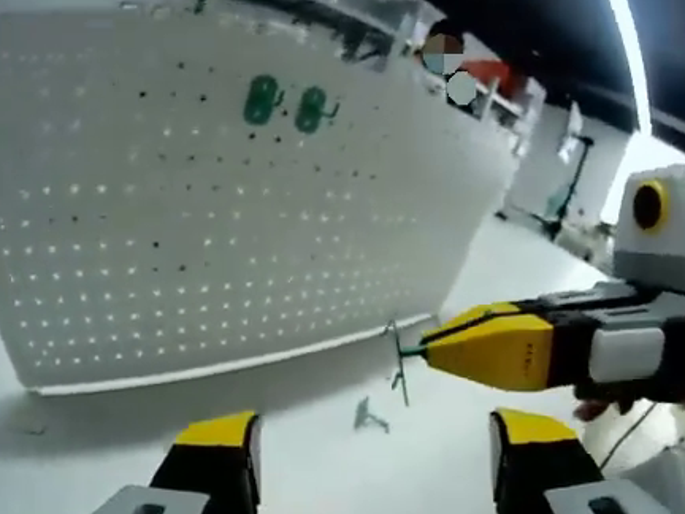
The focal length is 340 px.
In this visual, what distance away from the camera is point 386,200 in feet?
1.358

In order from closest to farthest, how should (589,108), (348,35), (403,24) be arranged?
(403,24) < (348,35) < (589,108)

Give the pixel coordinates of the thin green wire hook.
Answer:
[400, 359]

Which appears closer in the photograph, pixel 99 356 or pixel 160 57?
pixel 160 57

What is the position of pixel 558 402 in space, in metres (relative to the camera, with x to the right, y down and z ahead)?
(0.382, 0.262, 0.473)

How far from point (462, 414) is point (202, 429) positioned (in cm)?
43.0

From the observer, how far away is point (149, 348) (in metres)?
0.318

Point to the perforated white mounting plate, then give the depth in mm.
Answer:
[192, 219], 286 mm

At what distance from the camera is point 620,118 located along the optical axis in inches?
140.05

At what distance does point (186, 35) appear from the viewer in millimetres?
198

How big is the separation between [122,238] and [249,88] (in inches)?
6.66

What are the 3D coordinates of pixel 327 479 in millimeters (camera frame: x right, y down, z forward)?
(-20, 230, 295)

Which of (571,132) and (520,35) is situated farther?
(520,35)

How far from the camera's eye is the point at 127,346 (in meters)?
0.300

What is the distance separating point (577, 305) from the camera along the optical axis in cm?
13.1

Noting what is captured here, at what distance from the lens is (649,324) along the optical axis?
0.086 m

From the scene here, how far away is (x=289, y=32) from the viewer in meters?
1.849

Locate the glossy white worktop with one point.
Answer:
[97, 425]

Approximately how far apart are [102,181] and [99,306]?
0.123 m

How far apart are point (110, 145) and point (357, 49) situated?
3185 mm
